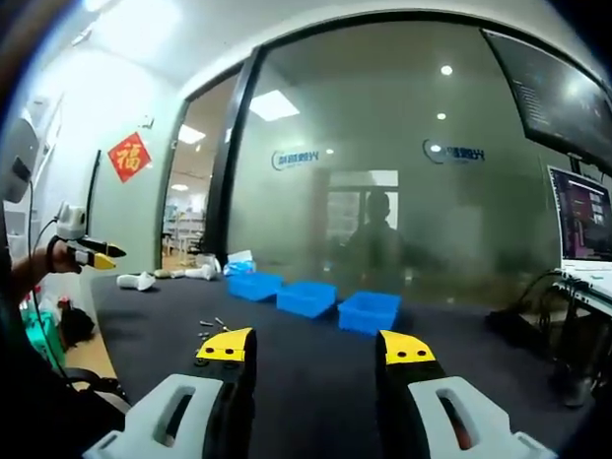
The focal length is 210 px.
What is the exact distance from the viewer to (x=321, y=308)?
498 millimetres

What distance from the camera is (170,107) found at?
57.04 inches

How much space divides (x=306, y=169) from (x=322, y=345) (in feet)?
2.229

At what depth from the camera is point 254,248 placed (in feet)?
3.124

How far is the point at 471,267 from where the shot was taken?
20.27 inches

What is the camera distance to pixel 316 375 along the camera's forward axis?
23.8 cm

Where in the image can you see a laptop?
(583, 232)

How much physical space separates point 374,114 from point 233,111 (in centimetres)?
83.1

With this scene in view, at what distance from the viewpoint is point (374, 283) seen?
68.2 cm

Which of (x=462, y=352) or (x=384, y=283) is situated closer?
(x=462, y=352)

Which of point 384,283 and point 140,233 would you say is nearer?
point 384,283

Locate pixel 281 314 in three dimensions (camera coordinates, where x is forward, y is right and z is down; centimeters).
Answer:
(47.6, -6.1, 20.6)

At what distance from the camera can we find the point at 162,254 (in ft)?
5.038

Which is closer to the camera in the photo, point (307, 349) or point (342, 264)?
point (307, 349)

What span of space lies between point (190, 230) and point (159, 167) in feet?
2.200

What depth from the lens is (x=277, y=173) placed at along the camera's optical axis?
913 mm

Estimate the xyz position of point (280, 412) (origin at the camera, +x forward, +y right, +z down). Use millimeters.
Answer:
(159, -31, 196)

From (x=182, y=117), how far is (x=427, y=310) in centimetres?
234.1
